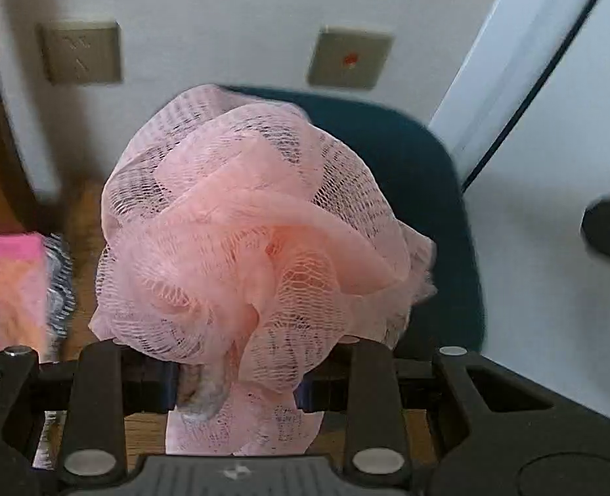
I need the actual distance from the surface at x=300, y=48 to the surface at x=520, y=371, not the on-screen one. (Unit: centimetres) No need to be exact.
Somewhere around 45 centimetres.
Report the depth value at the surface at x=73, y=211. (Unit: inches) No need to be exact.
Looks like 23 inches.
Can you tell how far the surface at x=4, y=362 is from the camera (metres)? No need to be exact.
I'd estimate 0.08 metres.
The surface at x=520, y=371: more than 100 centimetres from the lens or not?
No
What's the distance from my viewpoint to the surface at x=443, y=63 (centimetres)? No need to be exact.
Roughly 54 centimetres from the viewpoint.
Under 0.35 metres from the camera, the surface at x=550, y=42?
No
